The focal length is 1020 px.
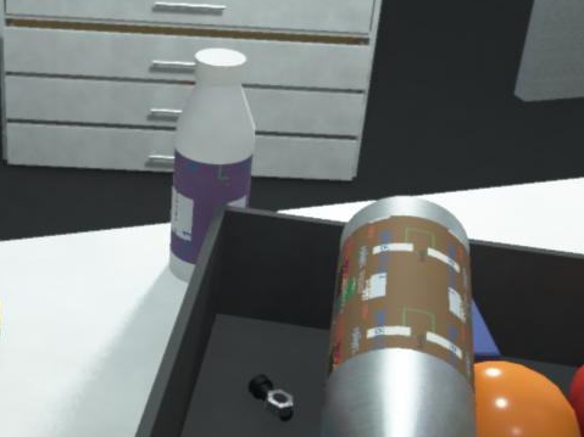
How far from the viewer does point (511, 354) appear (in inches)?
24.24

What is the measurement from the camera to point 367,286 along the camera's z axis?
0.46 metres

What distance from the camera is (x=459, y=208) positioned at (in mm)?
787

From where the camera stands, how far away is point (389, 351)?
0.42 meters

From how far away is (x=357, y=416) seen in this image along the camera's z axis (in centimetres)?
41.1

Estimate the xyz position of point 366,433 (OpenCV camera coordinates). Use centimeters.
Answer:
(2.9, 8.4, 40.7)

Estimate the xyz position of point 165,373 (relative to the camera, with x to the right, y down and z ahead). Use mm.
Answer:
(-56, 68, 450)

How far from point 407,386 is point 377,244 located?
0.09 meters

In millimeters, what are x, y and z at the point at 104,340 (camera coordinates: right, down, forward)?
(-109, 71, 591)

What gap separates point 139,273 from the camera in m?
0.66

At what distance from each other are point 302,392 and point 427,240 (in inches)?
5.21

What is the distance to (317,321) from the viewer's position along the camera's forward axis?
0.62 meters

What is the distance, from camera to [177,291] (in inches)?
25.40

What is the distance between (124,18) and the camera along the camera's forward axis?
2297 millimetres
